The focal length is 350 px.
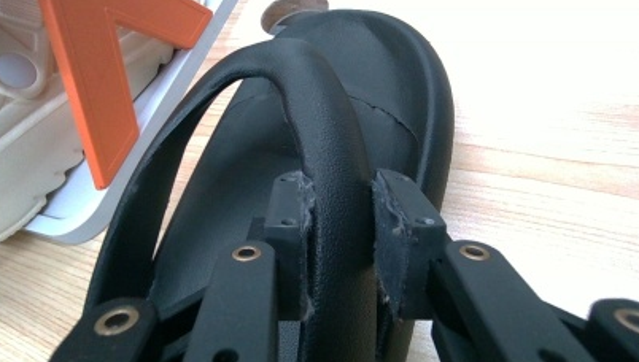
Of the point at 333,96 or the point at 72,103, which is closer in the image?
the point at 333,96

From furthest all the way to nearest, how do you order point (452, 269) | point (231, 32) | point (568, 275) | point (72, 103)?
point (231, 32)
point (72, 103)
point (568, 275)
point (452, 269)

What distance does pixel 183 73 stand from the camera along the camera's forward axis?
225 mm

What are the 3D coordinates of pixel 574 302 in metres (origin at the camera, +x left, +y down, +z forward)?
(-0.088, 0.042, 0.120)

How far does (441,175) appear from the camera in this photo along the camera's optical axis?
4.93 inches

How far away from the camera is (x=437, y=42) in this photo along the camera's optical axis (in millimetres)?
197

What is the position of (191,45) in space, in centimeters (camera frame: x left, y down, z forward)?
(8.5, -9.0, 22.6)

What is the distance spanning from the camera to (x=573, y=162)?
14.5cm

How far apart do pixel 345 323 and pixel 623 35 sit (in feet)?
0.643

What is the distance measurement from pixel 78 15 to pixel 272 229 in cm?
15.5

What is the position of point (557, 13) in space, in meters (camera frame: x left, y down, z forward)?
(-0.128, -0.090, 0.187)

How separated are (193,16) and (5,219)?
0.517ft

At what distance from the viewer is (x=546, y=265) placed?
128mm

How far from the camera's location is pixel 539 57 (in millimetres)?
176

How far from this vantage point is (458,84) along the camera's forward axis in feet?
0.586

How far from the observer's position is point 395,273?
0.258ft

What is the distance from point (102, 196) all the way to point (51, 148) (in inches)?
1.46

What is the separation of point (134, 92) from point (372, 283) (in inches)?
7.83

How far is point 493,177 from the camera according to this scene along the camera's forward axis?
15.0 centimetres

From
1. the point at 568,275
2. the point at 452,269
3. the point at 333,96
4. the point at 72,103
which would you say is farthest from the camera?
the point at 72,103

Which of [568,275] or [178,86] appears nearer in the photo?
[568,275]

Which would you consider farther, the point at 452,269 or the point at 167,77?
the point at 167,77
